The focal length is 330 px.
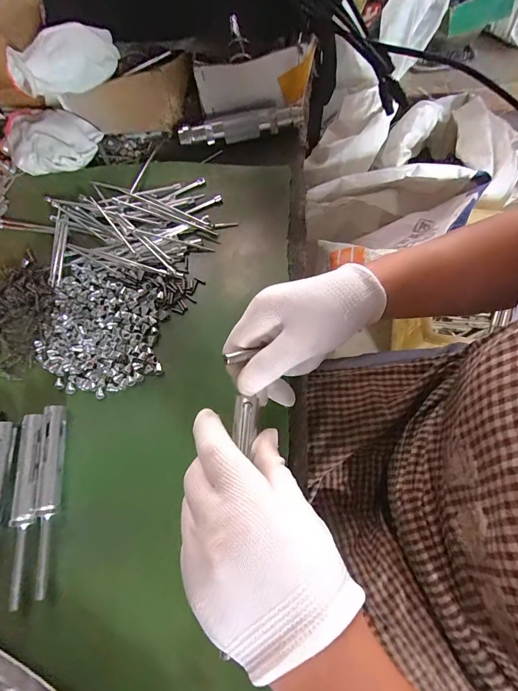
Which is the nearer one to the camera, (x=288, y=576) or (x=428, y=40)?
(x=288, y=576)

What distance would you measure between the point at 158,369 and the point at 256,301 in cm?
12.4

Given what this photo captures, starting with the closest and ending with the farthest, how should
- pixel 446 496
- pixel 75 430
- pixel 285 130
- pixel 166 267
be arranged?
pixel 446 496, pixel 75 430, pixel 166 267, pixel 285 130

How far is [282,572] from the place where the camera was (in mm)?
154

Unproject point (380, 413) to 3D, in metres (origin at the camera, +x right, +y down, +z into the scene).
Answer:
(0.138, 0.077, 0.383)

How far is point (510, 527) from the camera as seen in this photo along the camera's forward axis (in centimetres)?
19.2

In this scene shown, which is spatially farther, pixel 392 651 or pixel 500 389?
pixel 392 651

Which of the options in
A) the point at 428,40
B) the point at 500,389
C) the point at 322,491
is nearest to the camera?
the point at 500,389

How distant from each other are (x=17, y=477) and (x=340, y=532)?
0.332m

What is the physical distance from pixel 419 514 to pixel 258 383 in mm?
224

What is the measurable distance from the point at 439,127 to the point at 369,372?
831 mm

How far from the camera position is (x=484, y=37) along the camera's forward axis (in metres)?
0.899

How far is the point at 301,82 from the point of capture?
1.247 ft

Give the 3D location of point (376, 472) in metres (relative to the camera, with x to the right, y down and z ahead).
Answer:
(0.144, 0.154, 0.408)

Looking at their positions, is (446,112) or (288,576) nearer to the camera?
(288,576)

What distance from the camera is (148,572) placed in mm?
275

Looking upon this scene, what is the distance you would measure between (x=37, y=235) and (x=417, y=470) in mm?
475

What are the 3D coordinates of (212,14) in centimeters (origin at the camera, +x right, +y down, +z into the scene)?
(-4.8, -34.5, 34.9)

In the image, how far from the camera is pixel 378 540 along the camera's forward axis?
14.77 inches

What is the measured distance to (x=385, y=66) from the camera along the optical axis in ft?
1.068

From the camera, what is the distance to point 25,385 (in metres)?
0.315

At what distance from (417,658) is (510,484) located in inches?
9.77

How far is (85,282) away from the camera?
34.2cm
